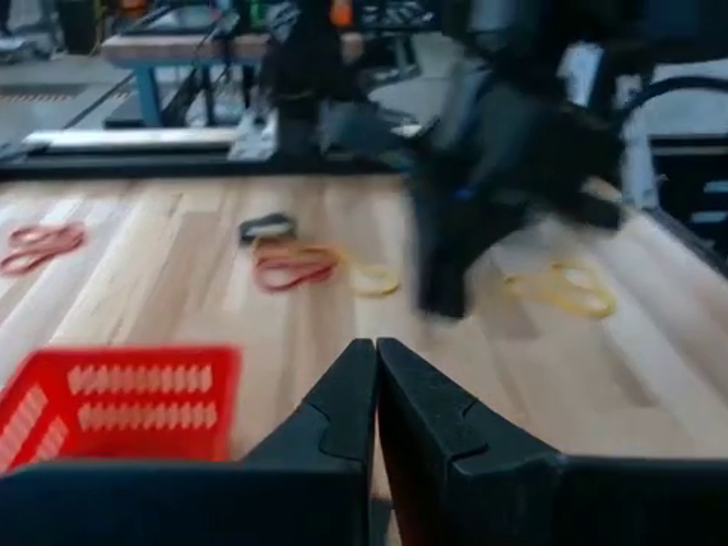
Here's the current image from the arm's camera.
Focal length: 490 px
Can you tell how far the spot at pixel [589, 116] is from the camera?
(A) 0.230 m
(B) 0.980 m
(C) 0.475 m
(D) 0.112 m
(A) 0.230 m
Give me the range from the camera to the spot at pixel [346, 382].
(A) 0.049 m
(B) 0.081 m
(C) 0.029 m
(D) 0.018 m
(B) 0.081 m
Of the two, the spot at pixel [284, 357] and the spot at pixel [102, 392], which is closest to the camera?
(A) the spot at pixel [284, 357]
(B) the spot at pixel [102, 392]
(B) the spot at pixel [102, 392]
Does the camera see the spot at pixel [56, 102] from a shorter distance than the spot at pixel [308, 231]?
(A) No
(B) Yes
(A) No
Find the distance between the spot at pixel [308, 231] and the spot at pixel [589, 116].
(A) 0.136 m
(B) 0.295 m
(B) 0.295 m
Camera-to-spot at pixel [524, 163] range?
(A) 0.236 m
(B) 0.124 m
(C) 0.448 m
(A) 0.236 m
dist the spot at pixel [524, 163] to the spot at pixel [102, 392]?
(A) 0.405 m
(B) 1.088 m
(C) 0.248 m
(D) 0.664 m
(C) 0.248 m
